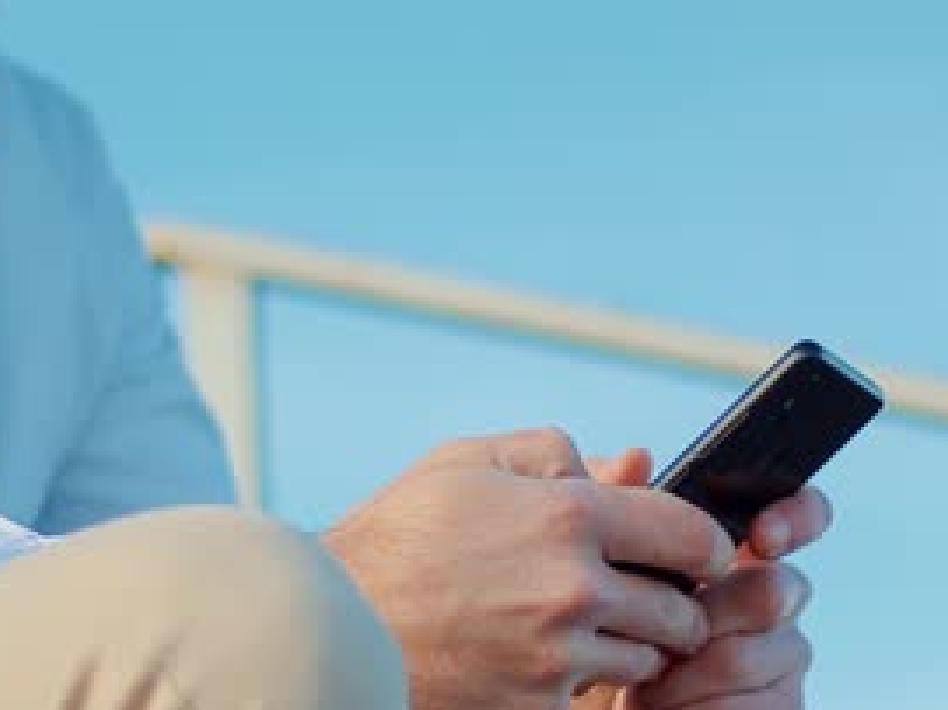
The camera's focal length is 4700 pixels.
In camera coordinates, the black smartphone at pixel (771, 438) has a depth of 1.76 metres.
